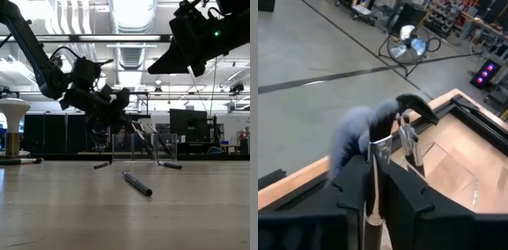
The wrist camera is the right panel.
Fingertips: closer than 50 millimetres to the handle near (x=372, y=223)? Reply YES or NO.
YES.

